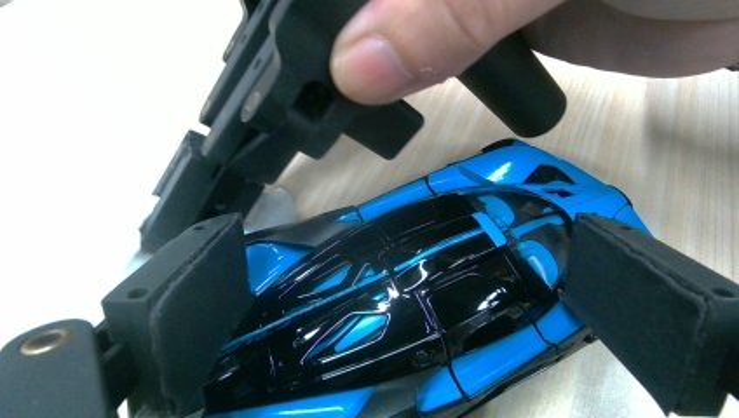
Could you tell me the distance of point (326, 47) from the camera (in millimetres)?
75

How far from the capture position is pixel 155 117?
176mm

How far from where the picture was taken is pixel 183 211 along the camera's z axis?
10.4cm

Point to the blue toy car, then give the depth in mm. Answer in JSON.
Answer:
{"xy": [401, 295], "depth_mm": 90}

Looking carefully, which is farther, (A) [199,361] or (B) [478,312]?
(B) [478,312]

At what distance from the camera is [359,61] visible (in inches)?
2.74

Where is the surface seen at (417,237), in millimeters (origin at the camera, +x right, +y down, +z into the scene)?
(13, 8, 101)

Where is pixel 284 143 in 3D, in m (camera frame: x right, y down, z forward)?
(-0.020, -0.016, 0.090)

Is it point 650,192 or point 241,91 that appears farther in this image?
point 650,192

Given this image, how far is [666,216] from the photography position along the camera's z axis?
144 mm

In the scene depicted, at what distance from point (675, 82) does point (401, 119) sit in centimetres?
17.8

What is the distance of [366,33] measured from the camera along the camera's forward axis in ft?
0.223

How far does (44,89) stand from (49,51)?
3.7cm

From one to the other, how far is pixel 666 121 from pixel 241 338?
0.205 m

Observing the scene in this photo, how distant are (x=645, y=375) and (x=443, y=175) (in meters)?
0.073

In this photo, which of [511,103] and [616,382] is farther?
[511,103]

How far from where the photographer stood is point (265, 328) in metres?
0.081

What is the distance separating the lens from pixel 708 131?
17.3 cm
